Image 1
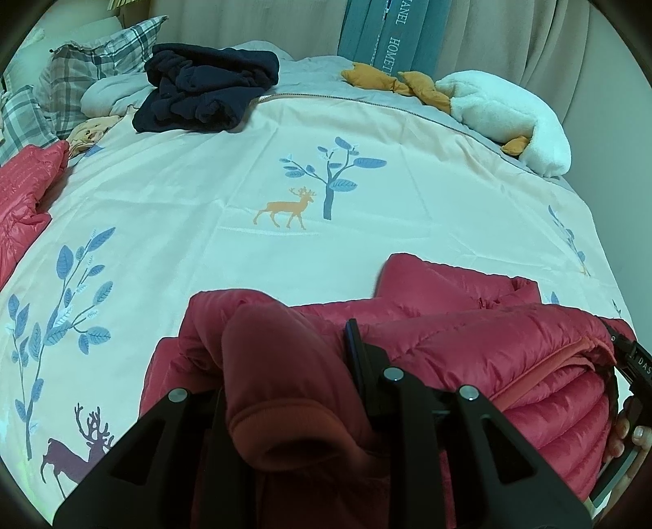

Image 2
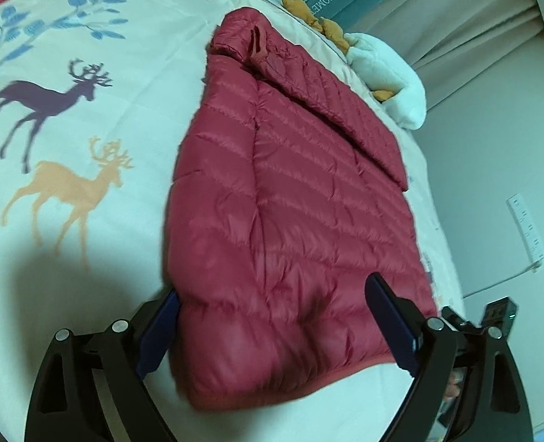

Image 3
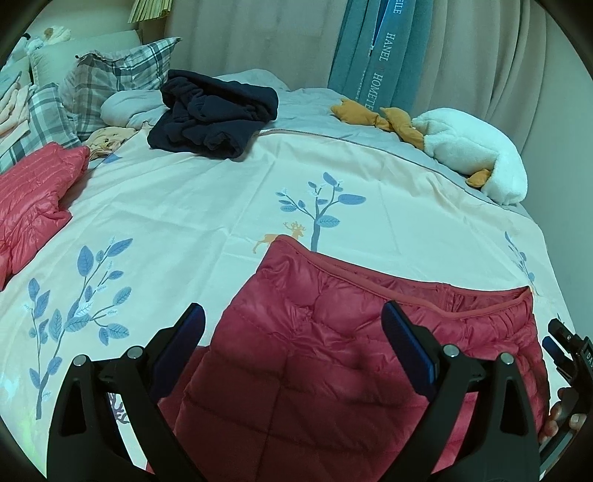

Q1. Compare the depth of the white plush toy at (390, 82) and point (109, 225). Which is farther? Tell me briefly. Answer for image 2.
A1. The farther one is the white plush toy at (390, 82).

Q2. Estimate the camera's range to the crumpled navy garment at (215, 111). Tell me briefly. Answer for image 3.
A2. Depth: 40.8cm.

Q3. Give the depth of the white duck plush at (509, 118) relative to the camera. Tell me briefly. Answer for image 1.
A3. The camera is 44.5cm from the white duck plush at (509, 118).

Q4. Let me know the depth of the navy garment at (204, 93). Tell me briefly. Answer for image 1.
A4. Looks like 33.3cm.

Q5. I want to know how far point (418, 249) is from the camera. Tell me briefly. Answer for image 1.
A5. 26.3cm or so.

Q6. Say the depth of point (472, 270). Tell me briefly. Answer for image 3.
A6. It's 33.1cm away.

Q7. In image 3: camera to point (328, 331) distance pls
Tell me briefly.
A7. Maybe 15.0cm.

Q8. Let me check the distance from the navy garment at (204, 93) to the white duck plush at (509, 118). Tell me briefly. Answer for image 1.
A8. roughly 72.4cm

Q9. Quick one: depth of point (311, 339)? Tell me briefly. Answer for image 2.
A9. The depth is 12.0cm.

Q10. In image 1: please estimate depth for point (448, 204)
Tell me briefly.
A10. It's roughly 33.9cm from the lens.

